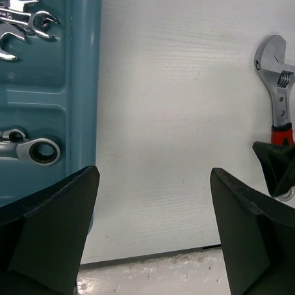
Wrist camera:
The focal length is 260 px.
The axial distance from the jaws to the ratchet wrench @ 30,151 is 8.2 cm.
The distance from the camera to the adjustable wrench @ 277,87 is 33.8 cm.
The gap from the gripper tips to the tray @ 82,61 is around 10.5 cm.
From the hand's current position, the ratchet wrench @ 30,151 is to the left.
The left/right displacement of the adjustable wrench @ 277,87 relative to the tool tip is 15.6 cm right.
